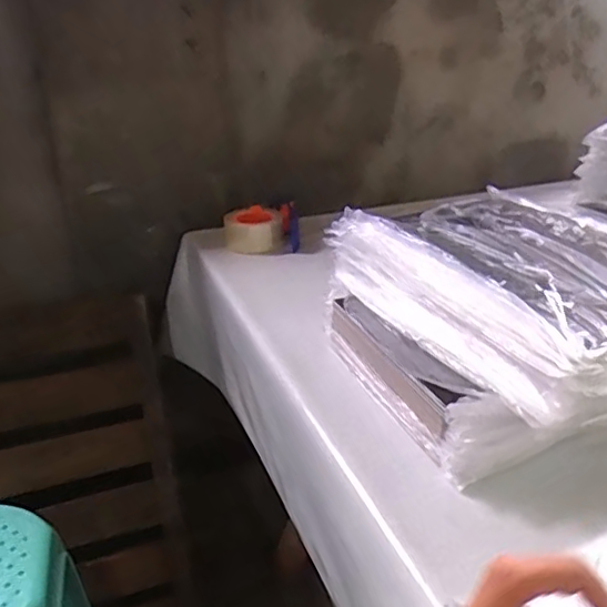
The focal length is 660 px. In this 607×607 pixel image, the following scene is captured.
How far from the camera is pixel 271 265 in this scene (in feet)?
3.567

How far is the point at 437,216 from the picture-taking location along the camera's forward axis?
0.844m

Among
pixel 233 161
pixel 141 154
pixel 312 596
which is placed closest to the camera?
pixel 141 154

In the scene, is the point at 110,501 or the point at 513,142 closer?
the point at 110,501

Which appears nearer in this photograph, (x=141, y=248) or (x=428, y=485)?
(x=428, y=485)

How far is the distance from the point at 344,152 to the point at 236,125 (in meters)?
0.248

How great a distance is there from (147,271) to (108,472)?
15.53 inches

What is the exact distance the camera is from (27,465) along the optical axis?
1197 mm

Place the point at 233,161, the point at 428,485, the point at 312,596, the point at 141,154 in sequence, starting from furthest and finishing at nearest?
the point at 312,596, the point at 233,161, the point at 141,154, the point at 428,485

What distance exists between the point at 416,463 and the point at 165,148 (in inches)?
27.07

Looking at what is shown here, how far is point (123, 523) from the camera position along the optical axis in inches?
50.54

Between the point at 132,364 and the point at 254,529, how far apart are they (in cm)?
42.5

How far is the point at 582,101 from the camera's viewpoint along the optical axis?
4.756ft

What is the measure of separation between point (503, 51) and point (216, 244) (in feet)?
2.450

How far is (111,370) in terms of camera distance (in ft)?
4.093

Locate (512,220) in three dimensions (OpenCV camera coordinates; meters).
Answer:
(0.265, -0.106, 0.833)

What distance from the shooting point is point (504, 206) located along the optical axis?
2.794 feet

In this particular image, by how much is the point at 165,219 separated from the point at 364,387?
0.628 meters

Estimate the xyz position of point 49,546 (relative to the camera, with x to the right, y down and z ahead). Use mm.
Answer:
(-333, 318, 859)

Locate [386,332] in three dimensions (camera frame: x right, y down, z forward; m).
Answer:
(0.091, 0.031, 0.714)

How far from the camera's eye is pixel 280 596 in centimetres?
137.2

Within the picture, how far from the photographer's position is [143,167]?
1.124 meters

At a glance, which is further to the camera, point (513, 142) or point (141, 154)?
point (513, 142)
